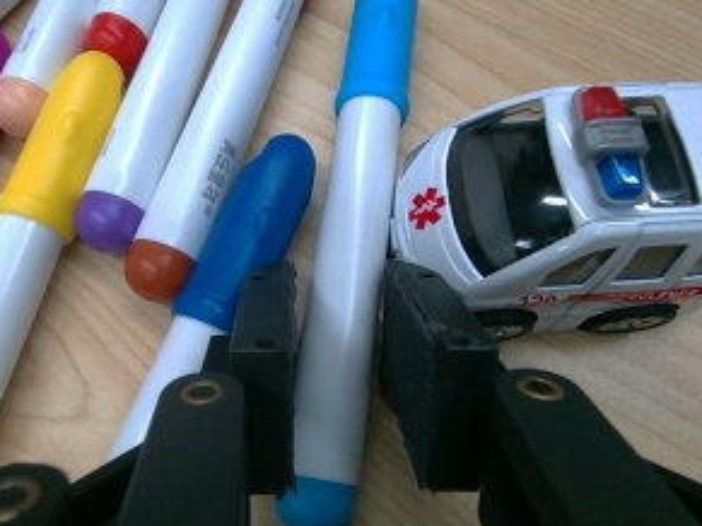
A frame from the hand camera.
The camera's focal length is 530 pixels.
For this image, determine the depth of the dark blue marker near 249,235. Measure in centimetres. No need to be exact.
10 centimetres
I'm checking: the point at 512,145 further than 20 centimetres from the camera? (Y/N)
N
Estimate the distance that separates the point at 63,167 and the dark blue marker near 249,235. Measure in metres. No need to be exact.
0.05 metres
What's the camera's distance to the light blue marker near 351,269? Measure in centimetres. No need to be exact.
9 centimetres
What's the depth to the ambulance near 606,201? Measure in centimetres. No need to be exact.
9 centimetres
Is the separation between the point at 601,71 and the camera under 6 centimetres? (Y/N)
N
